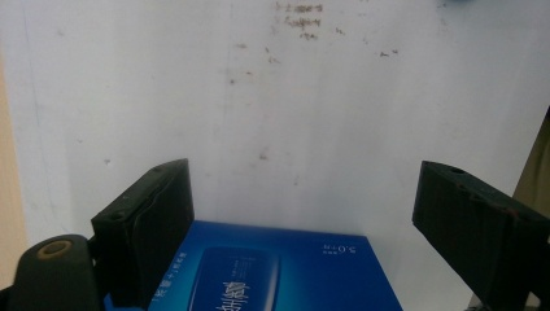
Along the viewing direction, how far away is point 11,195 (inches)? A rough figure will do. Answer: ~12 in
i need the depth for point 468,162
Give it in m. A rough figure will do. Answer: ~0.28 m
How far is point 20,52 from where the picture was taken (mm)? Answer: ~252 mm
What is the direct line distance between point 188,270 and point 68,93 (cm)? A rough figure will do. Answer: ~20 cm
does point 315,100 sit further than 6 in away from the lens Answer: yes
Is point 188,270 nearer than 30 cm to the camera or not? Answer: yes
